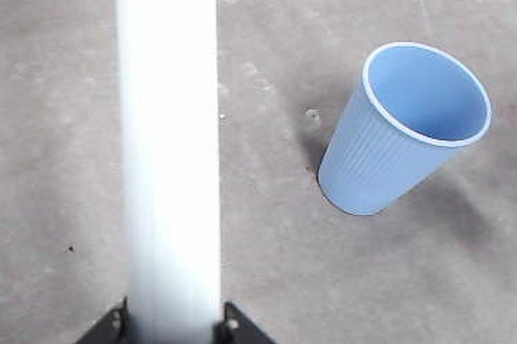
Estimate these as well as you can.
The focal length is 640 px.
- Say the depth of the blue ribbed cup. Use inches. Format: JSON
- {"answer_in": 18.1}
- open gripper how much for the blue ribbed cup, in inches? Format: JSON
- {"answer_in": 2.9}
